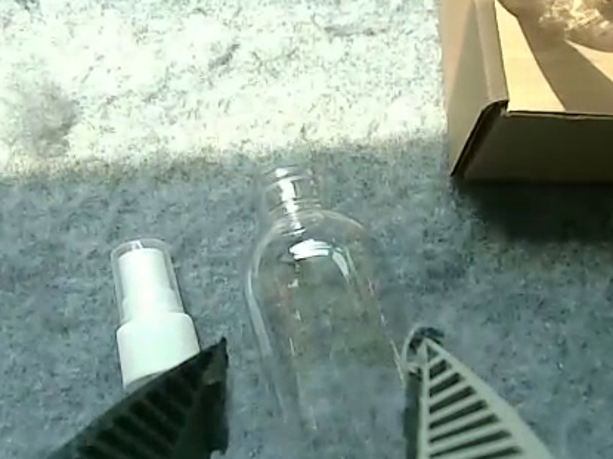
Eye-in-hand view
the surface at (45, 84) z-depth: 22.9 centimetres
3D dist the surface at (74, 74) to the surface at (479, 101): 13.7 centimetres
camera range to the surface at (479, 101): 18.5 centimetres
